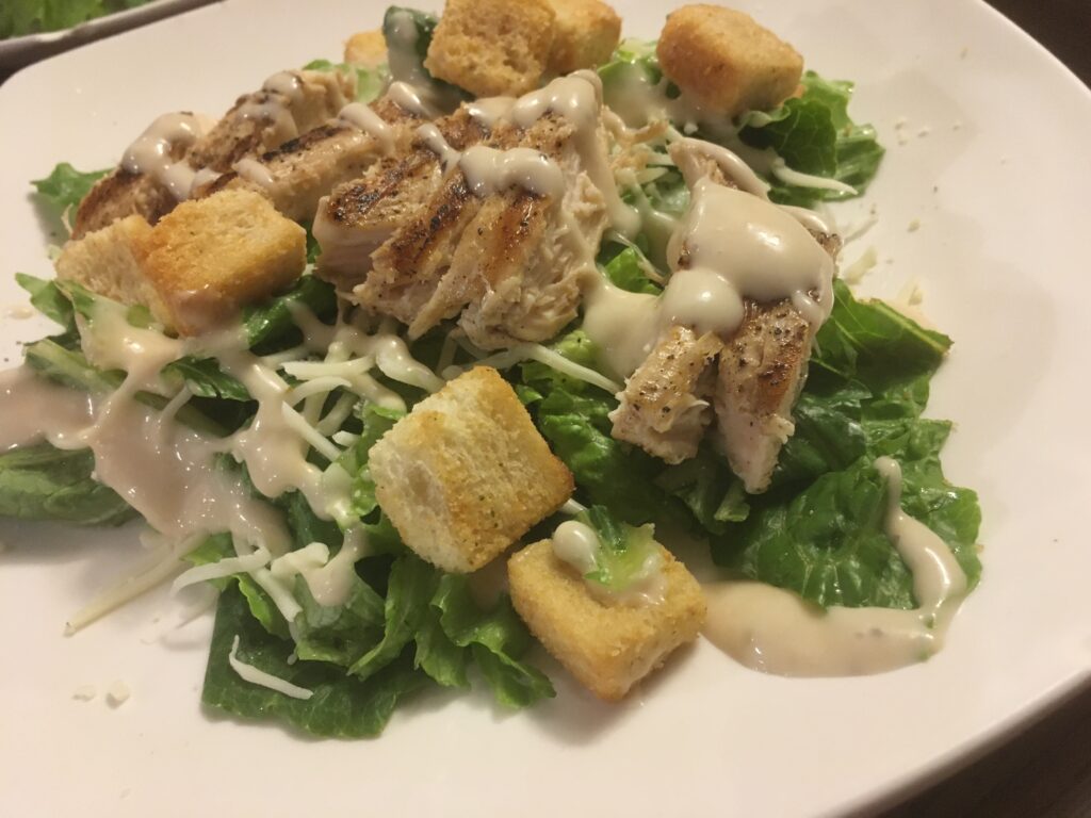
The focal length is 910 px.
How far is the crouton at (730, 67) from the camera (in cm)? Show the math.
Endpoints: (658, 61), (803, 61)
True span: about 3.9 cm
Span in the image = 803 - 658 = 145 px
Depth = focal length * true span / span in the image = 910 * 3.9 / 145 = 24.5 cm
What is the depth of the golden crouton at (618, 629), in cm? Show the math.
Endpoints: (512, 604), (706, 604)
True span: about 3.7 cm
Span in the image = 706 - 512 = 194 px
Depth = focal length * true span / span in the image = 910 * 3.7 / 194 = 17.4 cm
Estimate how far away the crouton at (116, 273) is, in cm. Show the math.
Endpoints: (55, 266), (177, 324)
True span: about 3.0 cm
Span in the image = sqrt((177 - 55)^2 + (324 - 266)^2) = 135 px
Depth = focal length * true span / span in the image = 910 * 3.0 / 135 = 20.2 cm
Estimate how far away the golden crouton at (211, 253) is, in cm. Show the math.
Endpoints: (160, 304), (299, 225)
True span: about 3.5 cm
Span in the image = sqrt((299 - 160)^2 + (304 - 225)^2) = 160 px
Depth = focal length * true span / span in the image = 910 * 3.5 / 160 = 19.9 cm
